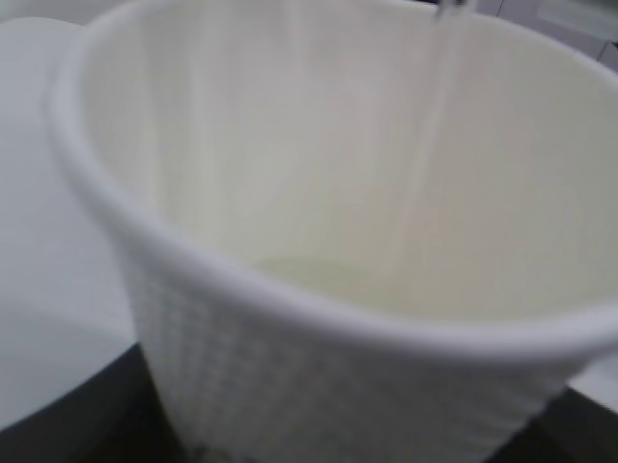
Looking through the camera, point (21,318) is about 0.22 meters away.
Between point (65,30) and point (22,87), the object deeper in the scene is point (65,30).
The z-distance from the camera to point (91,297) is 0.24 meters.
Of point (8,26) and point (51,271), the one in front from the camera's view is point (51,271).
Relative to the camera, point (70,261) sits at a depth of 0.26 meters.
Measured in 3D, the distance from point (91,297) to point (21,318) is 0.03 meters.
